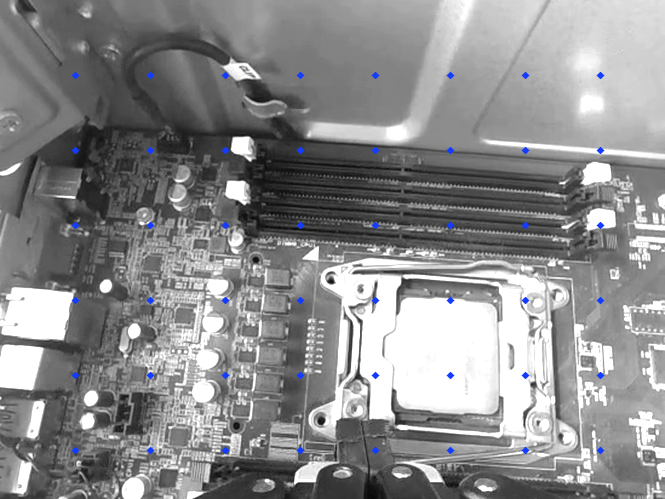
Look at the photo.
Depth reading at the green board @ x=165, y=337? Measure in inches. 7.5
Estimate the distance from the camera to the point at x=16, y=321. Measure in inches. 6.4
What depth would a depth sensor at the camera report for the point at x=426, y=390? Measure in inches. 7.1
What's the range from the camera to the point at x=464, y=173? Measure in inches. 8.3
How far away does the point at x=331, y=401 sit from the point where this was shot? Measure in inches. 7.3
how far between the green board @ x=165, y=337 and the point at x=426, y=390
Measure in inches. 4.1
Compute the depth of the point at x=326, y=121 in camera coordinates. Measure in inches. 8.3
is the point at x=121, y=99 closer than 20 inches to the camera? yes
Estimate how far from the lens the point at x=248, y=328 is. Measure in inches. 7.5
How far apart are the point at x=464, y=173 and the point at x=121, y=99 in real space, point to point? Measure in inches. 5.7
